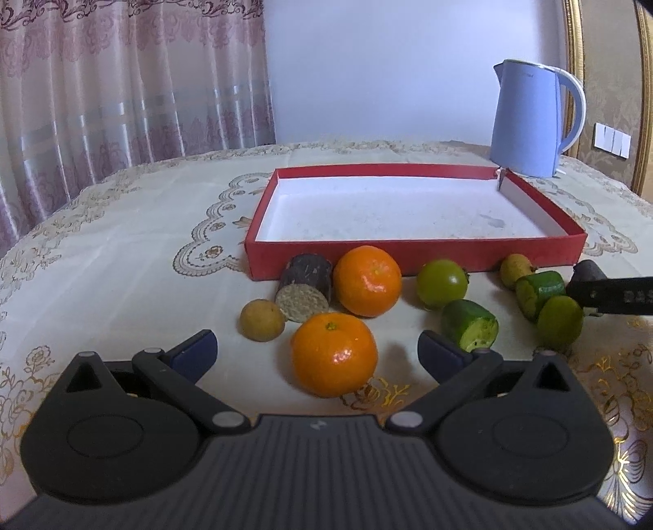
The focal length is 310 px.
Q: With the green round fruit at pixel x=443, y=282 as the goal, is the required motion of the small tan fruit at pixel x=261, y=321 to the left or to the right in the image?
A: right
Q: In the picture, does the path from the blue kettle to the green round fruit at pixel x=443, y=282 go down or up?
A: down
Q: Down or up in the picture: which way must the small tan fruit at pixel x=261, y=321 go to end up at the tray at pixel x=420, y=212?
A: up
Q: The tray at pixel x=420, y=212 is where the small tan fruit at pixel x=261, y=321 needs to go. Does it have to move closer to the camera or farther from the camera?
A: farther
